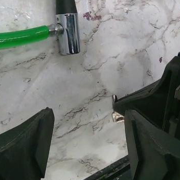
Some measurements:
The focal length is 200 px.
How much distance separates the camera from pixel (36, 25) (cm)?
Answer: 20 centimeters, roughly.
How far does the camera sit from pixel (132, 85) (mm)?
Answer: That's 291 millimeters.
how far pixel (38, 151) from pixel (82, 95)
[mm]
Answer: Approximately 134 millimeters.
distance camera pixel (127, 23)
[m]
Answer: Around 0.26 meters.
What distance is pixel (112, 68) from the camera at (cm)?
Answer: It's about 26 centimeters away.
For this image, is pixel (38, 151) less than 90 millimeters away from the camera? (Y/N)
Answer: N
